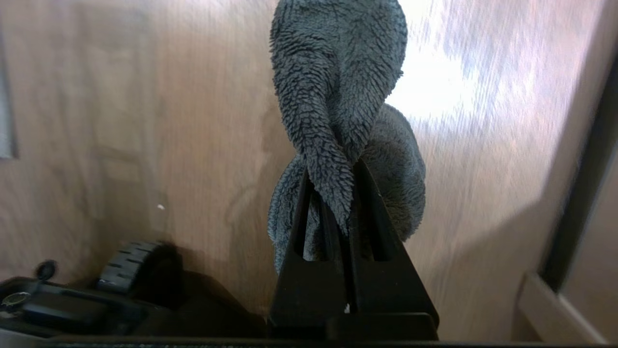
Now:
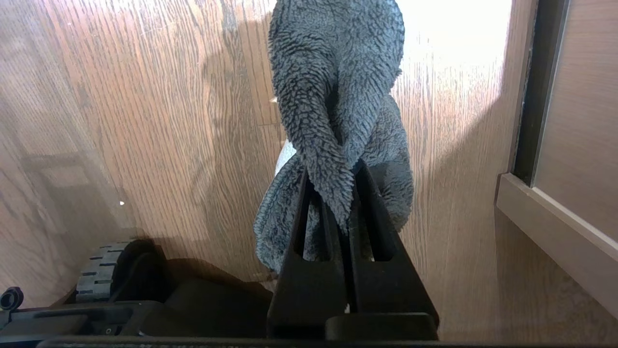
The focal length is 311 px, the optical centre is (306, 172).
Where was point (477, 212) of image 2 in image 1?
[496, 306]
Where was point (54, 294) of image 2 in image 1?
[72, 274]
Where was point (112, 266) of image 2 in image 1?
[137, 263]
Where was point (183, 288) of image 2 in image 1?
[193, 303]
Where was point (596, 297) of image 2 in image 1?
out of view
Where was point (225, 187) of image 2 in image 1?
[258, 217]
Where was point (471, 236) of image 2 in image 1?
[485, 328]
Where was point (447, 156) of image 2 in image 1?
[477, 242]
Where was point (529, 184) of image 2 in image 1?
[556, 291]
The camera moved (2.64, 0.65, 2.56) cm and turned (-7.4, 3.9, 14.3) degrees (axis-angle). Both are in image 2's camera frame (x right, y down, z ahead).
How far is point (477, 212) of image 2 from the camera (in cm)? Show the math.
Same point in image 1: (496, 306)
Lens distortion: small
With the camera's turn undone = (496, 306) rotated by (7.4, -3.9, -14.3) degrees = (482, 213)
Parallax in x = 482 - 477 = 5 px, too small to triangulate
Estimated depth ≈ 52.3 cm
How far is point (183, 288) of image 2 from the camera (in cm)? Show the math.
Same point in image 1: (193, 303)
Lens distortion: small
With the camera's turn undone = (193, 303) rotated by (7.4, -3.9, -14.3) degrees = (205, 286)
Parallax in x = 205 - 183 = 22 px
Pixels from centre = 205 - 306 = -101 px
Depth = (focal length × move right - pixels from centre × move ahead) / parallax = (311 × 2.64 - (-101) × 2.56) / 22 = (821.04 - (-258.56)) / 22 = 1079.6 / 22 = 49.1 cm
